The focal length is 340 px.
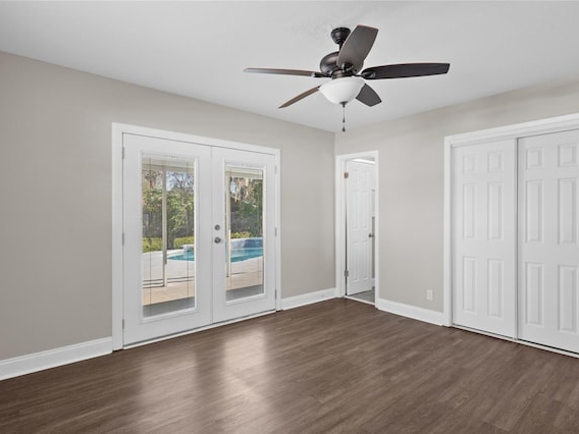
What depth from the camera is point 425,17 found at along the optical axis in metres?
2.19

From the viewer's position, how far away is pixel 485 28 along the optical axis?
2287mm

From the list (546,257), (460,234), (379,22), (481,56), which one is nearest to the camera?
(379,22)

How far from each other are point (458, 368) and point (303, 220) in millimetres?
2684

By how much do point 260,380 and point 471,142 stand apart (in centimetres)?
328

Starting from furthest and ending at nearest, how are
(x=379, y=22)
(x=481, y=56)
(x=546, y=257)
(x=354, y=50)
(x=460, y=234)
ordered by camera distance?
(x=460, y=234) > (x=546, y=257) > (x=481, y=56) > (x=379, y=22) > (x=354, y=50)

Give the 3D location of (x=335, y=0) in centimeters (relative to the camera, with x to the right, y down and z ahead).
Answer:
(28, -131, 204)

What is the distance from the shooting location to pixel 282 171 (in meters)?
4.63

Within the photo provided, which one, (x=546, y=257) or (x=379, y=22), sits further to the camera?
(x=546, y=257)

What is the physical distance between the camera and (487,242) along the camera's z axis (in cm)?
364

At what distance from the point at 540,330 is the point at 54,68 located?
5121 millimetres

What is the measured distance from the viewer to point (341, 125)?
189 inches

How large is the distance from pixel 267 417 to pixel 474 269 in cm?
282

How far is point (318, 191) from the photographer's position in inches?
200

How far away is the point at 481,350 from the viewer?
3.19m

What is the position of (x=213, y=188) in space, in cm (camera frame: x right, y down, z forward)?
(-88, -32, 395)

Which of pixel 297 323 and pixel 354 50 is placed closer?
pixel 354 50

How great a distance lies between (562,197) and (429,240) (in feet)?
4.55

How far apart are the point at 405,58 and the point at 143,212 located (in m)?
2.83

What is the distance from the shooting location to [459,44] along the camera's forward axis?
2.51 m

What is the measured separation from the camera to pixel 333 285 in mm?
5270

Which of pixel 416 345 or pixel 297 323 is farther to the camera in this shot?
pixel 297 323

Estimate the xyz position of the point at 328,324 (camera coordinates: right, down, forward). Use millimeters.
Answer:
(469, 1277, 3999)
